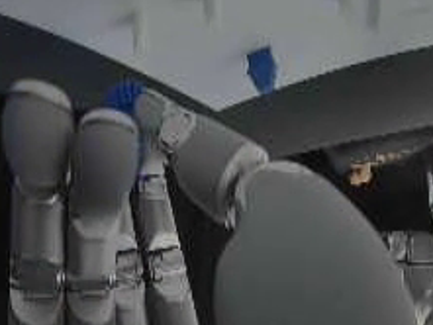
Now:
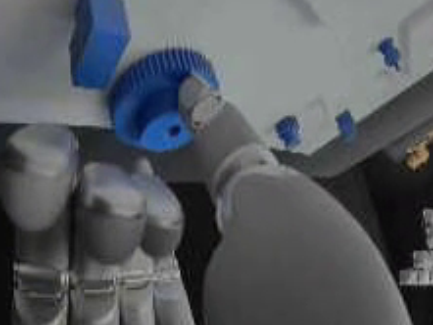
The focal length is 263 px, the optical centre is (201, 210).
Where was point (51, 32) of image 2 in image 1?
moved
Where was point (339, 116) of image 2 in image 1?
[254, 53]
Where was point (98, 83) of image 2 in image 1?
moved
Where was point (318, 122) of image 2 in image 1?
[214, 48]
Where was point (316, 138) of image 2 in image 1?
[220, 83]
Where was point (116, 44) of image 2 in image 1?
moved
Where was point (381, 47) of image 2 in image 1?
out of view
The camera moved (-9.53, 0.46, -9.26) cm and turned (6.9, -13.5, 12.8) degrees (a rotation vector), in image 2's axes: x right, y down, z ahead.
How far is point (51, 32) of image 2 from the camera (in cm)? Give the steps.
Match in image 1: it moved, so can't triangulate
Depth by eye ≈ 8.2 cm
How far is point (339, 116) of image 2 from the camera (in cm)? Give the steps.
Match in image 1: (254, 53)
Lens distortion: too large to triangulate
Depth by eye ≈ 26.4 cm
